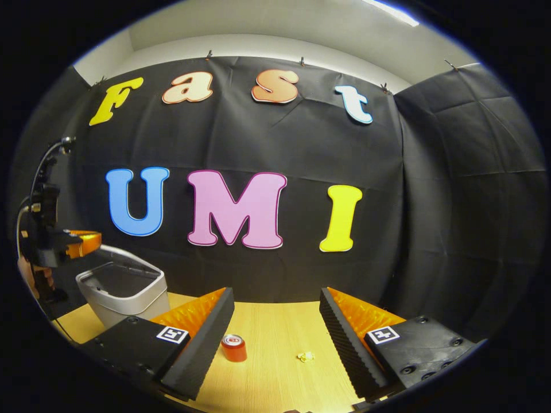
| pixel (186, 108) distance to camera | 584 millimetres |
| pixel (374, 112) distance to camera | 746 millimetres |
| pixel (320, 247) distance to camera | 711 millimetres |
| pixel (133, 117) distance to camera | 493 millimetres |
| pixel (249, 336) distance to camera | 439 millimetres |
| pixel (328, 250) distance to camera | 718 millimetres |
